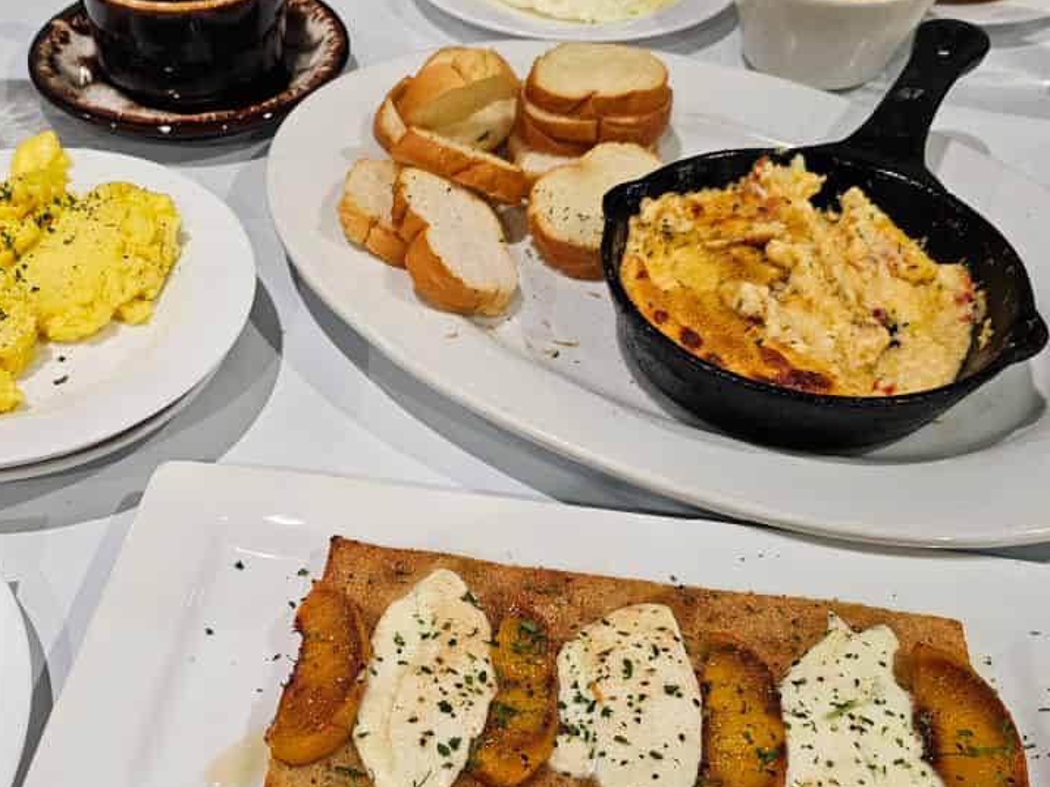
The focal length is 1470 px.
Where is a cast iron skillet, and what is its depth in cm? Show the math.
Pixel: (903, 204)
Endpoints: (692, 411), (989, 46)
Size in the image = sqrt((989 - 692)^2 + (411 - 46)^2) = 471 px
Physical size: about 17.8 cm
Depth = focal length * physical size / size in the image = 1470 * 17.8 / 471 = 55.6 cm
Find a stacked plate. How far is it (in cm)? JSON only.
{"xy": [58, 375], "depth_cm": 53.7}
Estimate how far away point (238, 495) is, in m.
0.49
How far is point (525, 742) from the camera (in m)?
0.43
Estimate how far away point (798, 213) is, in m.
0.57
